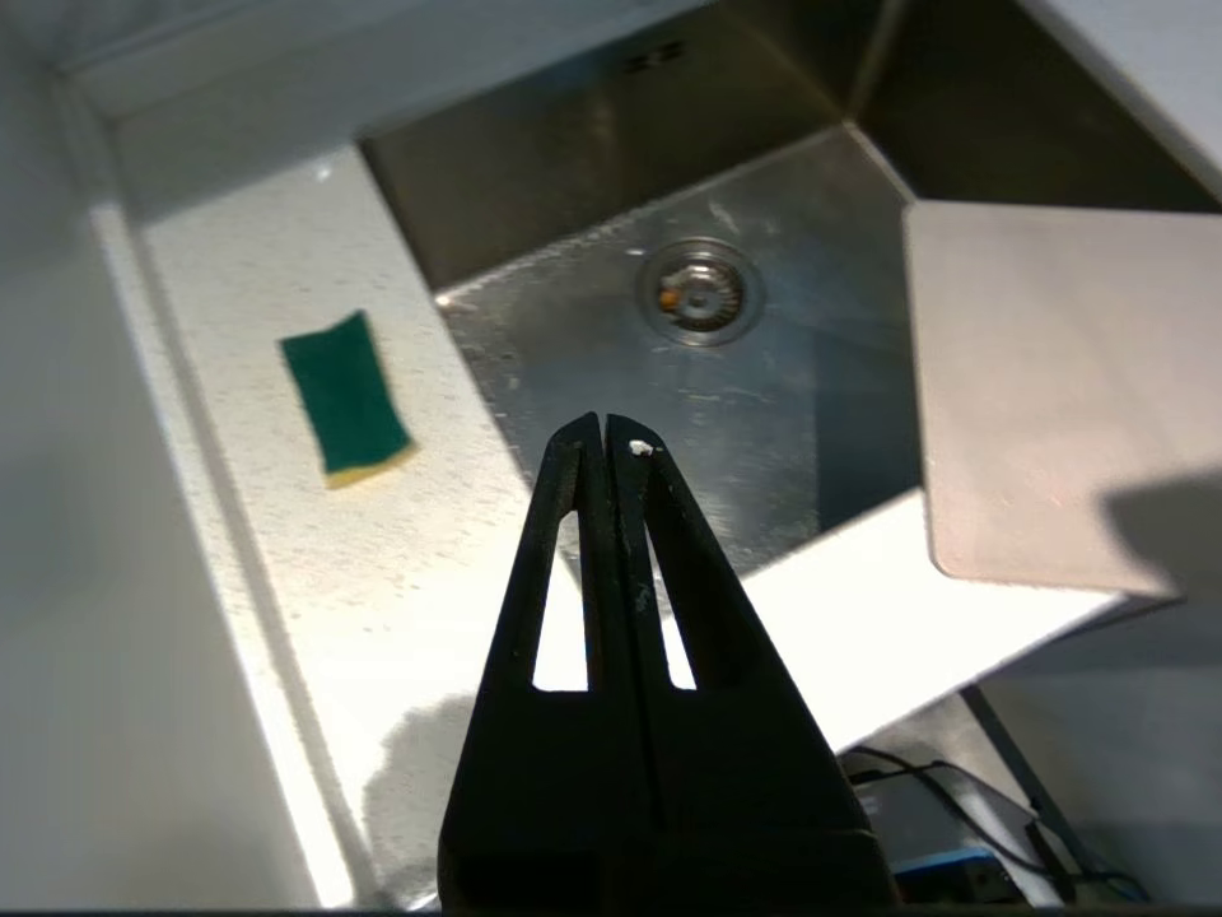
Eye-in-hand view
Q1. If the arm picks up objects in order from the right of the image to the left, which does it grab first, the green sponge seen at (348, 395) or the round drain seen at (699, 292)?
A1. The round drain.

Q2. If a robot misplaced the round drain seen at (699, 292) onto the green sponge seen at (348, 395)'s location, which direction in the image fixes it, left or right?
A2. Right.

Q3. Imagine walking toward the camera from a point far beyond both objects along its line of sight. Which would you reach second, the green sponge seen at (348, 395) or the round drain seen at (699, 292)?
A3. The green sponge.

